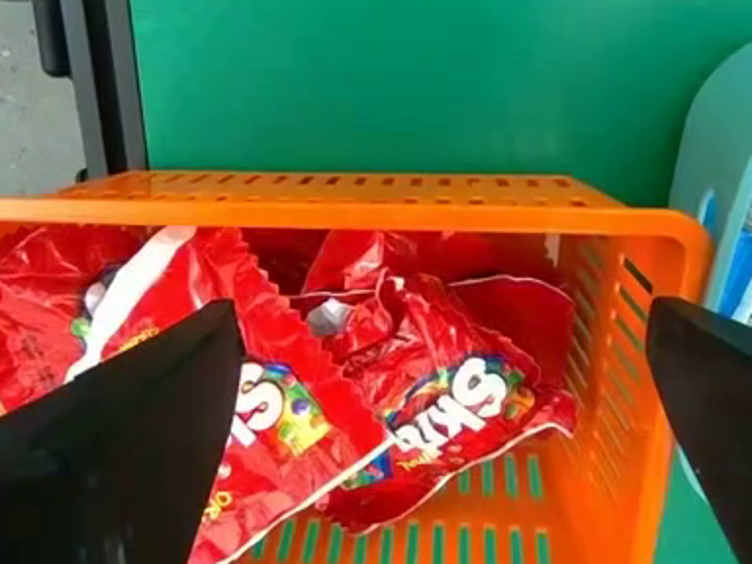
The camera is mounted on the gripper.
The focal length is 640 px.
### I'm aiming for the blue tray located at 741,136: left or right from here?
right

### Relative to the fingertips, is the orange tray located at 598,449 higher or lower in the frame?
lower

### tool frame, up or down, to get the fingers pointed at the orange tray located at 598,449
down

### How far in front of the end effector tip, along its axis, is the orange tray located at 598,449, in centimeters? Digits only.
3.4

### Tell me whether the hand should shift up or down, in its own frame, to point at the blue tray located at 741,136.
up

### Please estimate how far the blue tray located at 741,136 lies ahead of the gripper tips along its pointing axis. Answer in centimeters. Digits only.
1.3

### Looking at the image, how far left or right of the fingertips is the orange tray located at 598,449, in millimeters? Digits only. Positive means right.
+43

